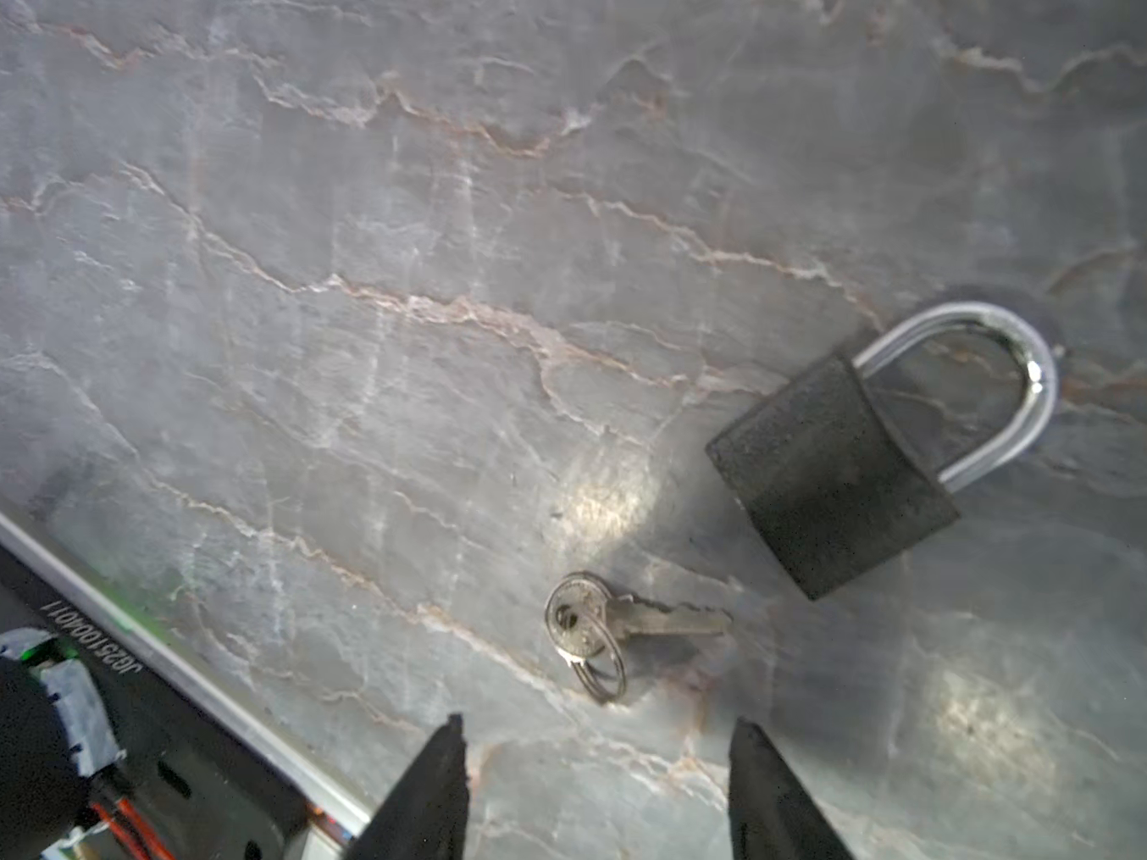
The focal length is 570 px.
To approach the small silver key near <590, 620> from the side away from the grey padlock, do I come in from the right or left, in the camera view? Left
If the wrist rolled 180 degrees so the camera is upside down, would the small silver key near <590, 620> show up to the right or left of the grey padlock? Right
